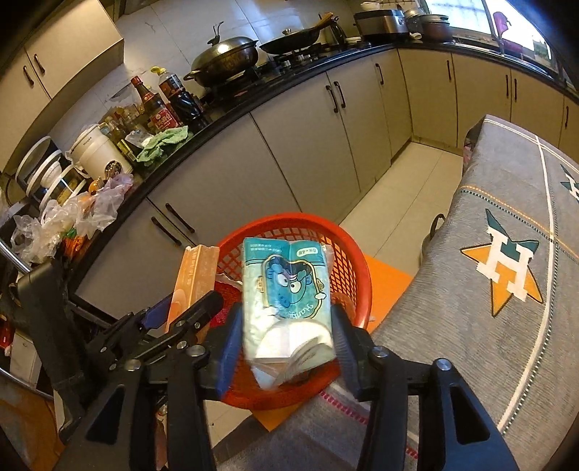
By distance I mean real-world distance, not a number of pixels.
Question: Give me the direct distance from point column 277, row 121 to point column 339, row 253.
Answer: My estimate is 0.614 m.

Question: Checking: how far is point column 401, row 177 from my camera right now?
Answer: Close to 1.180 m.

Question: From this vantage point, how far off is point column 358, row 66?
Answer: Looks like 0.717 m.

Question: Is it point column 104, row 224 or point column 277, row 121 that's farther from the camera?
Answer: point column 277, row 121

